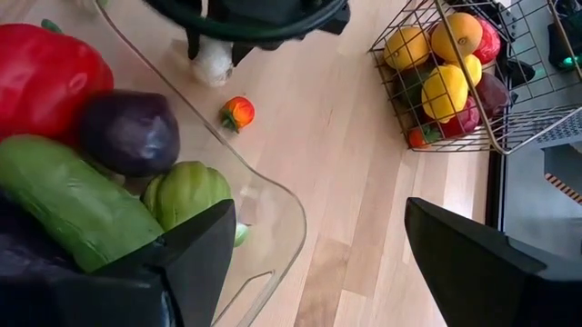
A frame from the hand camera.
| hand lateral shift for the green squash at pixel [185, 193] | 88 millimeters left. |
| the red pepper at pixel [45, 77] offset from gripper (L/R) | 168 millimeters left. |
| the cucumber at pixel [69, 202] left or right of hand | Left. |
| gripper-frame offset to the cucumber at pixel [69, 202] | 139 millimeters left, 26 millimeters down, 57 millimeters forward. |
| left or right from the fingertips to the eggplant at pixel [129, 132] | Left. |
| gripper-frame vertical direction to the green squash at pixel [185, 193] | Down. |
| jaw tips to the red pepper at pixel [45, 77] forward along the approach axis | 101 millimeters. |
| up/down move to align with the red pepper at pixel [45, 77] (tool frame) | 41 millimeters up. |
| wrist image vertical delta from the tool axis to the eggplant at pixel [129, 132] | 7 millimeters up. |
